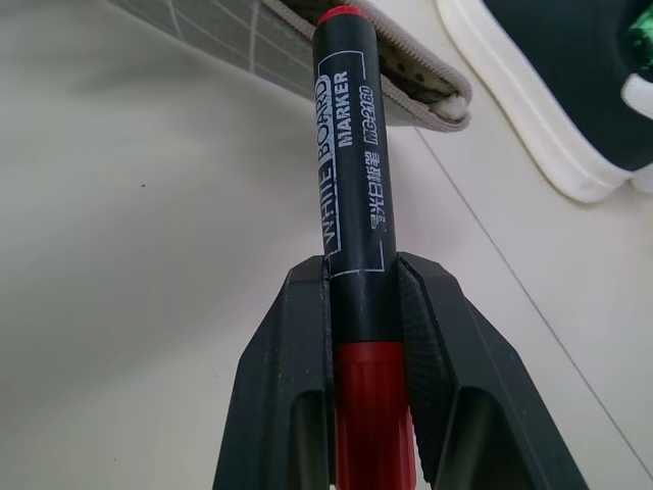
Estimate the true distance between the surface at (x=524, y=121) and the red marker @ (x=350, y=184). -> 11.2 in
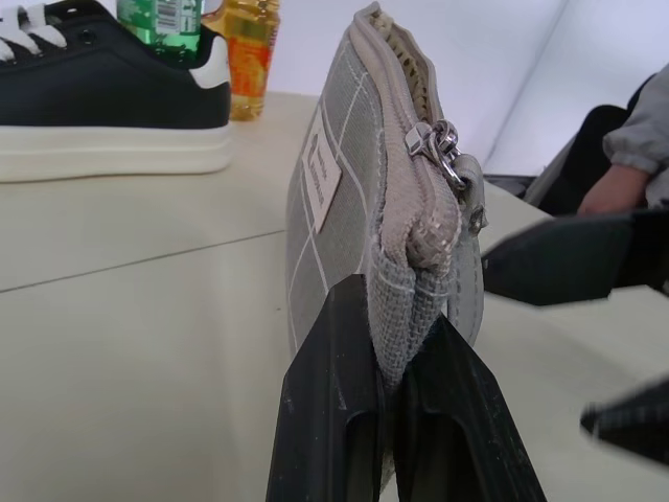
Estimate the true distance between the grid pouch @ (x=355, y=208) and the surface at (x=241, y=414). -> 4.2 in
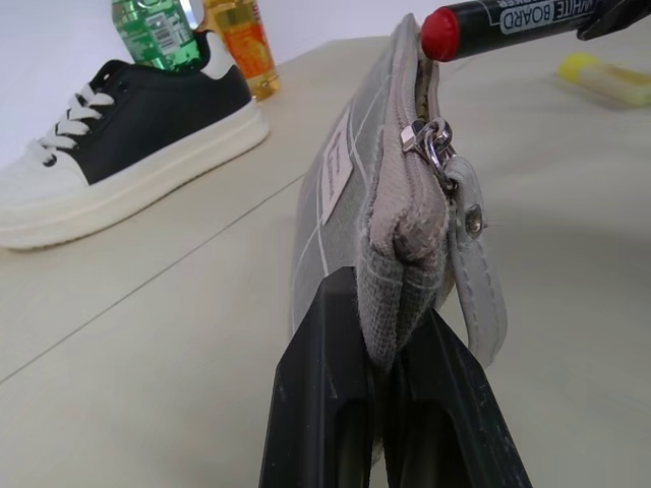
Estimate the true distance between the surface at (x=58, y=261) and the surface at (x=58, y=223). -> 1.3 in
